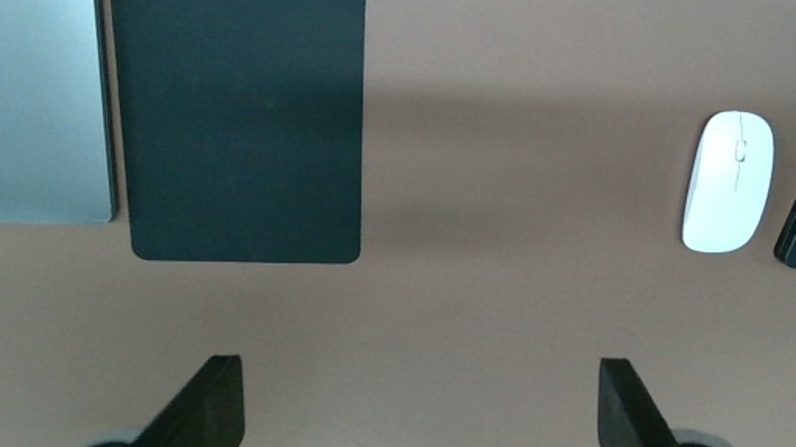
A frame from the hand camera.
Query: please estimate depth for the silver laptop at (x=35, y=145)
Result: around 39.5 cm
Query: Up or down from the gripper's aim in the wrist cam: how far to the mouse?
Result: 2.3 cm up
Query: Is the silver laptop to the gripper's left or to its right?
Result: left
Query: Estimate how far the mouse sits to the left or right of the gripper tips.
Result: 20.8 cm to the right
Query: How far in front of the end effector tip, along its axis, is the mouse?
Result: around 27.6 cm
